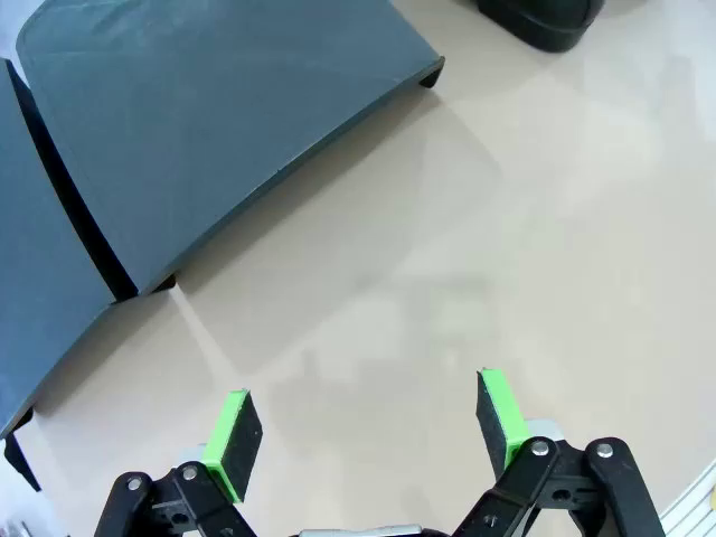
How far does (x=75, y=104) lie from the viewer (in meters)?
0.20

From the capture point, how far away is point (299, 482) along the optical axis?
9.63 inches

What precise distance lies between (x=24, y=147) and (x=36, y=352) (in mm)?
143

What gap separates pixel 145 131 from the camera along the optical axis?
0.657ft

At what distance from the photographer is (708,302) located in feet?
0.69

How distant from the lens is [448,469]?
9.10 inches

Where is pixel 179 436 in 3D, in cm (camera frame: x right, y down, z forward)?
(-13.2, 11.8, 26.1)

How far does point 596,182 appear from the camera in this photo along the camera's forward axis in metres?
0.23

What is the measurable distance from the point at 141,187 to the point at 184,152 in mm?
32

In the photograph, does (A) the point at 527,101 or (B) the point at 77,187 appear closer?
(B) the point at 77,187

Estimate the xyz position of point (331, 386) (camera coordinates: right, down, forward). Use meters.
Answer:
(-0.018, 0.069, 0.248)

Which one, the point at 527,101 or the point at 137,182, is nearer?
the point at 137,182

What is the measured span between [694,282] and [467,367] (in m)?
0.18

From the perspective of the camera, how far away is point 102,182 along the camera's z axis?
20.4 centimetres

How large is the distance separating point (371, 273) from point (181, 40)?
0.608 ft

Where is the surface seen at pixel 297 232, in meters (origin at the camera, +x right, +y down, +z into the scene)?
(-0.041, -0.028, 0.261)

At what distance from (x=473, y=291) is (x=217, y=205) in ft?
0.51

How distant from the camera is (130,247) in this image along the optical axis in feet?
0.68

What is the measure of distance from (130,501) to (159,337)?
20.5 cm

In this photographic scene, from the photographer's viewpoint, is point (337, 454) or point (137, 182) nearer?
point (137, 182)

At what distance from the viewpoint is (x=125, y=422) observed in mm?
269
